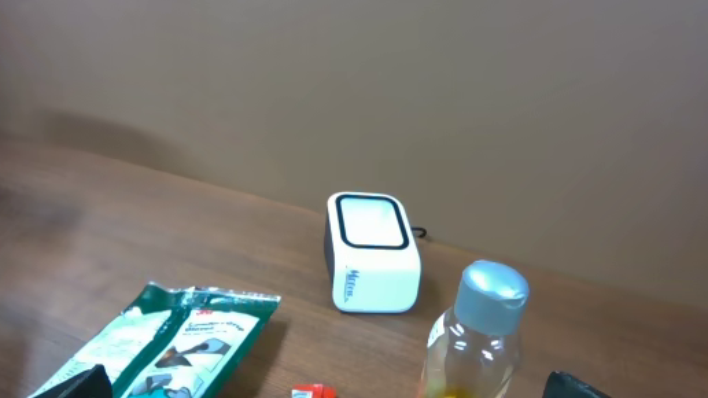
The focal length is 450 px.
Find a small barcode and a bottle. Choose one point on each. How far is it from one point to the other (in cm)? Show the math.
Small barcode: pixel (301, 397), depth ≈ 32.8 cm
Bottle: pixel (472, 360), depth ≈ 20.7 cm
Difference across the image ≈ 10.7 cm
Depth difference = 32.8 - 20.7 = 12.1 cm
Straight-line distance = sqrt(difference across the image^2 + depth difference^2) = sqrt(10.7^2 + 12.1^2) = 16.2 cm
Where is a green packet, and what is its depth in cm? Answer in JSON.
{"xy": [170, 347], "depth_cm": 34.1}
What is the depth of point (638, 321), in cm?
49.7
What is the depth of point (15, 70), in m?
0.831
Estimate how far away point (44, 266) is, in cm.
46.6
